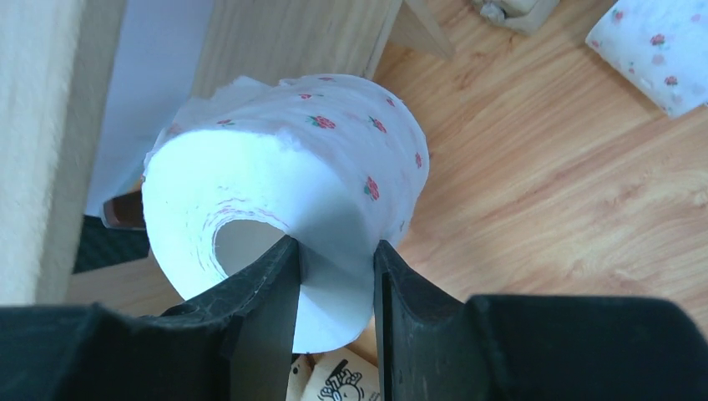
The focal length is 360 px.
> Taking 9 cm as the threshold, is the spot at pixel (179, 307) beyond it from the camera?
nope
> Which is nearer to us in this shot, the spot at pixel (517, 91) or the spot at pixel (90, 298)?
spot at pixel (90, 298)
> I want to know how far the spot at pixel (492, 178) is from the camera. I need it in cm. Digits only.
46.5
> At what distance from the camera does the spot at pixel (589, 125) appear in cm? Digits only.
41.3
